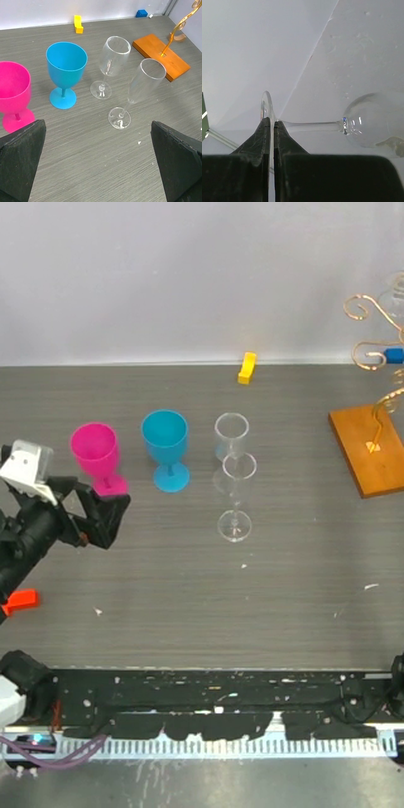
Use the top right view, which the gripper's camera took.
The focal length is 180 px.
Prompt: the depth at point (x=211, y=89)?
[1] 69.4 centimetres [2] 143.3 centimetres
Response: [1]

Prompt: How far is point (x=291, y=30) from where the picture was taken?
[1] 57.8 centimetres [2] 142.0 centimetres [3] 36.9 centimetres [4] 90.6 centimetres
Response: [3]

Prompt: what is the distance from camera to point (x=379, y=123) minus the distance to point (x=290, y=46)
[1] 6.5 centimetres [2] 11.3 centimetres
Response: [1]

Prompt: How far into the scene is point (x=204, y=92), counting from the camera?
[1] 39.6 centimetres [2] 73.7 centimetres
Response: [2]

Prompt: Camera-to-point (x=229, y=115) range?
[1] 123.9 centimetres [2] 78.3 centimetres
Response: [2]

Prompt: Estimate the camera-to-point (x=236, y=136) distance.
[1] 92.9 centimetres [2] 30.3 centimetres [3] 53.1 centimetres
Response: [1]

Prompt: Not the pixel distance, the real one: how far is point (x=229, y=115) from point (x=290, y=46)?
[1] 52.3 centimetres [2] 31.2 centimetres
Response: [1]

